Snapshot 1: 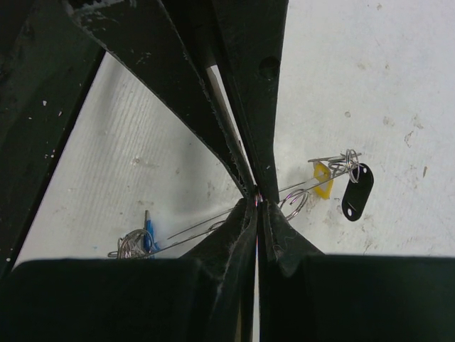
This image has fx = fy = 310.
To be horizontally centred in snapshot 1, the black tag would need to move left.
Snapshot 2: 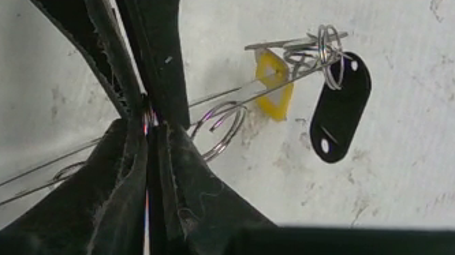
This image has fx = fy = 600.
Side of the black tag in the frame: right.
